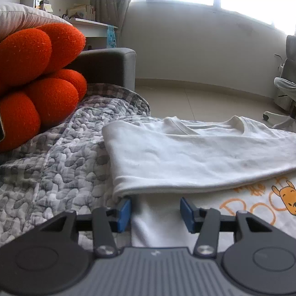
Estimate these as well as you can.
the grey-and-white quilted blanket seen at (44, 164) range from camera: 20.2 centimeters
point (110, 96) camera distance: 48.4 centimeters
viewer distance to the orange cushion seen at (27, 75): 24.8 centimeters
